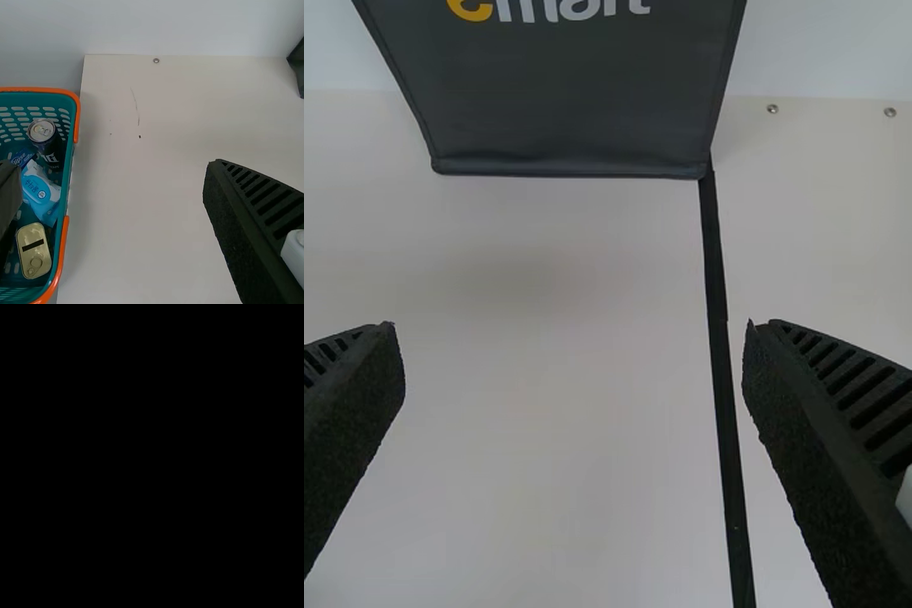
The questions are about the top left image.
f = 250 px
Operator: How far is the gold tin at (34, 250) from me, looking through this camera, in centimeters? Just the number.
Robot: 48.9
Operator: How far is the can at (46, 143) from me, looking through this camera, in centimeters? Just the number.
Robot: 48.7
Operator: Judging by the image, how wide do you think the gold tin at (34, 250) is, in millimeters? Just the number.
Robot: 58
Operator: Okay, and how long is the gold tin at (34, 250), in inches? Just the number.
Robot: 3.9
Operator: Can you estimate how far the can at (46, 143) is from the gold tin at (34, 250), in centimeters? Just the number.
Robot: 21.1
